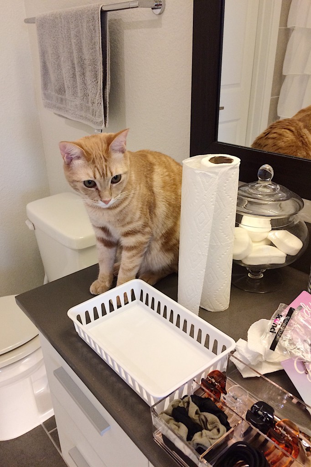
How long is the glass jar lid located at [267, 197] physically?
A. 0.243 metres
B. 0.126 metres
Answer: B.
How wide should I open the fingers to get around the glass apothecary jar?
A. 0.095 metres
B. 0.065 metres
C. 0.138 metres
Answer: C.
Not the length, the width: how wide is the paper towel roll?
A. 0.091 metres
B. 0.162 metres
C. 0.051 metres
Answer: A.
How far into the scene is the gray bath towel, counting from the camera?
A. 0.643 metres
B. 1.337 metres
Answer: B.
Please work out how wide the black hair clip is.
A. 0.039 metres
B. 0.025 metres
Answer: A.
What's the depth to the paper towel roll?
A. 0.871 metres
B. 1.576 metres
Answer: A.
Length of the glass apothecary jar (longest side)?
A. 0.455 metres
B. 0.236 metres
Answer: B.
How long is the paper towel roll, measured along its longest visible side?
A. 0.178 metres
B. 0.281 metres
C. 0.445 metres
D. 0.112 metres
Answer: B.
